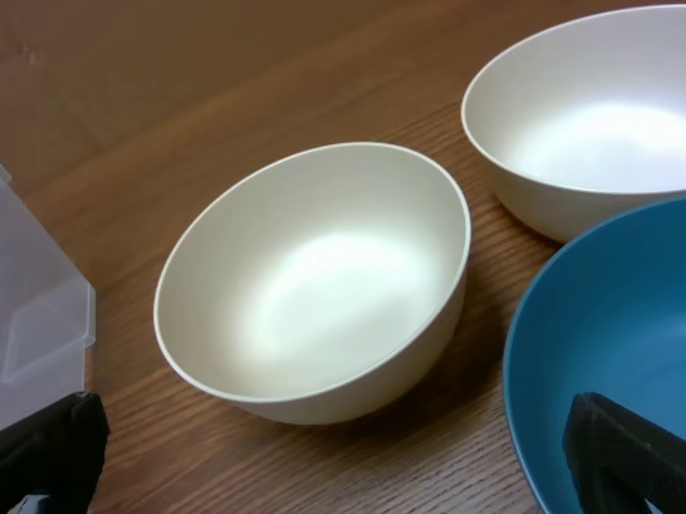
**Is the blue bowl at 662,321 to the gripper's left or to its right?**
right

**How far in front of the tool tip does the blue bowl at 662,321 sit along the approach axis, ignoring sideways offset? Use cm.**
11.1

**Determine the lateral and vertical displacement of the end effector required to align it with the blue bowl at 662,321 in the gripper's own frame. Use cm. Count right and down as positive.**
15.0, 5.0

